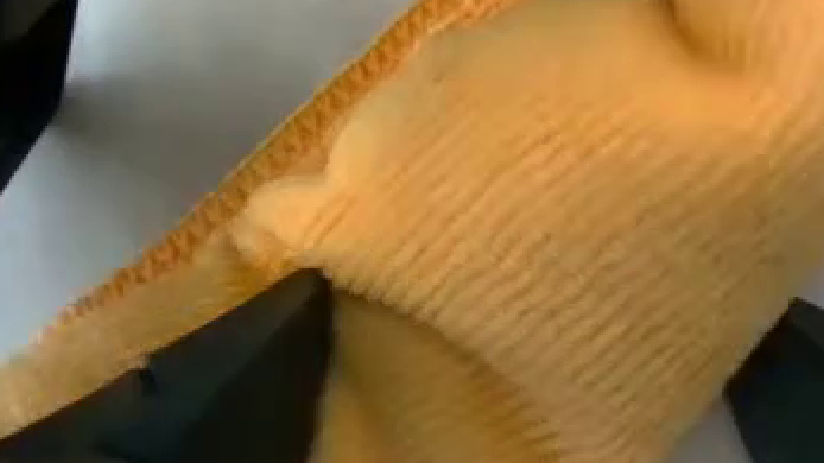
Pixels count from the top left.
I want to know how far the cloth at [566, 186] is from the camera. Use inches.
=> 3.2 in
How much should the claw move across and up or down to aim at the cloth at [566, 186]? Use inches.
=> 0.1 in right, then 1.0 in up
